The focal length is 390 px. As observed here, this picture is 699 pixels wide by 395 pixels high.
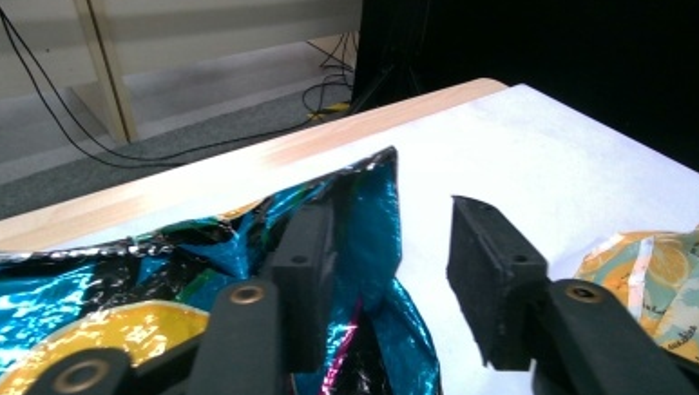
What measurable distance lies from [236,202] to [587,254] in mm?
281

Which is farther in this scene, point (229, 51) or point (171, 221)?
point (229, 51)

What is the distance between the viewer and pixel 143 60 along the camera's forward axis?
4.242ft

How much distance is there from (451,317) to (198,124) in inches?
58.22

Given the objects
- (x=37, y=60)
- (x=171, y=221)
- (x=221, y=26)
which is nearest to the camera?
(x=171, y=221)

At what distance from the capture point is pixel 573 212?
358mm

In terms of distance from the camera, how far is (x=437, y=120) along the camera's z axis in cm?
44.5

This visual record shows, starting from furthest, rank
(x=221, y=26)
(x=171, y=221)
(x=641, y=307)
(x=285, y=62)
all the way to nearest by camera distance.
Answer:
(x=285, y=62)
(x=221, y=26)
(x=171, y=221)
(x=641, y=307)

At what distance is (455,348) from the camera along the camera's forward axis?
0.791ft

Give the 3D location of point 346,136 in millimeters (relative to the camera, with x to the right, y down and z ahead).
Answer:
(-3, -63, 410)

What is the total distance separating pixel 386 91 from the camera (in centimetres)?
155.1

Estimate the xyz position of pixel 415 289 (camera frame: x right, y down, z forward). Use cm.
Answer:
(4.6, 6.3, 27.0)

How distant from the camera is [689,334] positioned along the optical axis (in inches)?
7.97

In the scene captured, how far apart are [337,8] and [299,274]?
1863mm

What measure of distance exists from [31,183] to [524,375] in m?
1.439

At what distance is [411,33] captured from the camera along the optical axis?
4.629 feet

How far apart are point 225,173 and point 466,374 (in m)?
0.247

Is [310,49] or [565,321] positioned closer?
[565,321]

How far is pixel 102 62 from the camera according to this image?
46.55 inches

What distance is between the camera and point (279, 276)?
2.92 inches

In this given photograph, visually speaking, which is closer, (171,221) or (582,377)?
(582,377)

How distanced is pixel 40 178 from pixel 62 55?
15.24 inches

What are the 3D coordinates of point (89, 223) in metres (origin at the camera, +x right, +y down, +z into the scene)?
(-0.184, 0.019, 0.279)
